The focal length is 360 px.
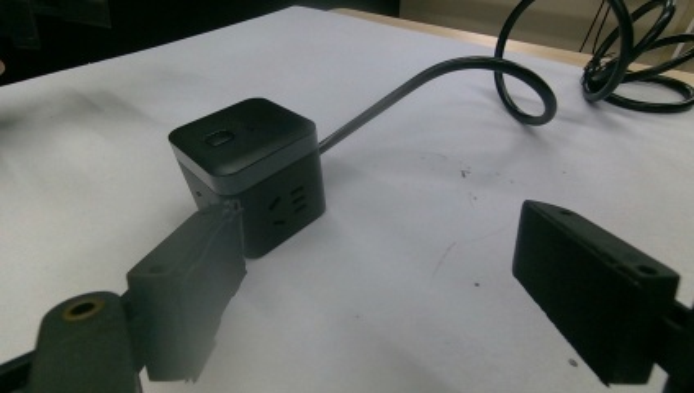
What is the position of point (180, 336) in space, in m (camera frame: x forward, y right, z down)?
(0.067, -0.031, 0.026)

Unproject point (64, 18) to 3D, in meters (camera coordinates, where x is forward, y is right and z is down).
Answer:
(0.310, -0.247, -0.156)

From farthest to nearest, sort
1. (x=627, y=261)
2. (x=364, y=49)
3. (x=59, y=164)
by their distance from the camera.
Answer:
(x=364, y=49) → (x=59, y=164) → (x=627, y=261)

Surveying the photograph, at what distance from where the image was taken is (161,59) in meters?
0.452

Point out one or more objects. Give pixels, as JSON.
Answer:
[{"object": "cable", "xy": [457, 64]}]

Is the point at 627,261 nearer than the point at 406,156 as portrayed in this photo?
Yes

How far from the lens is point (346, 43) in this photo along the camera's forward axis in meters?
0.447

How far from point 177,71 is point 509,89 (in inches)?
14.20

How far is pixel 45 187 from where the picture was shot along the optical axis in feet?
0.822

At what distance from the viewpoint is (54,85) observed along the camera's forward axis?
0.406m

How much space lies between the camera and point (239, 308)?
0.167m

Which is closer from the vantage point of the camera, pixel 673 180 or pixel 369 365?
pixel 369 365

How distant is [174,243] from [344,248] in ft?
0.401

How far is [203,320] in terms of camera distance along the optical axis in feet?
0.242

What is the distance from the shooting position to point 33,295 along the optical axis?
18.0 centimetres

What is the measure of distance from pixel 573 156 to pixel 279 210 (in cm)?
20.1

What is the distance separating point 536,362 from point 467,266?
51 mm

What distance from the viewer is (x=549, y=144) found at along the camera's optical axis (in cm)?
25.2
